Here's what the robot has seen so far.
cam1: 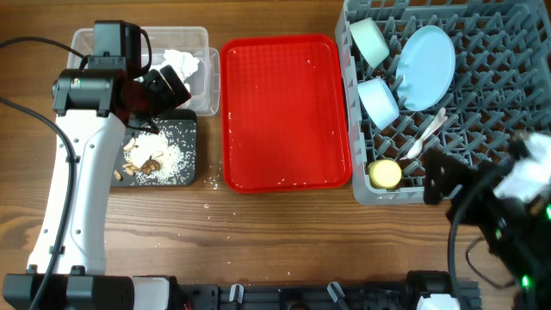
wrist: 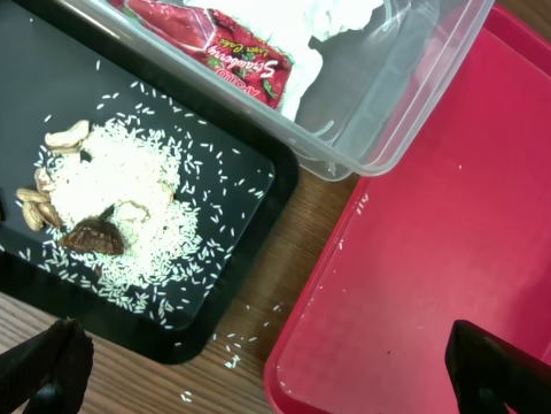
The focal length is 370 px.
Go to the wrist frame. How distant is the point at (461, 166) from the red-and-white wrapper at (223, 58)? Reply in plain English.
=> That's roughly 23.8 centimeters.
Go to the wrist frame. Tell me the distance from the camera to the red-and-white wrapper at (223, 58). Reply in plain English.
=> Estimated at 27.5 centimeters.
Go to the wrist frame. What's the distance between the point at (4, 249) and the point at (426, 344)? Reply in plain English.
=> I get 37.6 centimeters.
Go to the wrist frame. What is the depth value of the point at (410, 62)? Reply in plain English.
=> It's roughly 32.2 centimeters from the lens.
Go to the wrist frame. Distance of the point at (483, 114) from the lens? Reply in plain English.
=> About 35.2 centimeters.
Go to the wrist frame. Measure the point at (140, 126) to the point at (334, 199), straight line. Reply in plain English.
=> My estimate is 17.3 centimeters.
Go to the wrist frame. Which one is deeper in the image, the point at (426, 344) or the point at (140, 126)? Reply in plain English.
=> The farther one is the point at (426, 344).
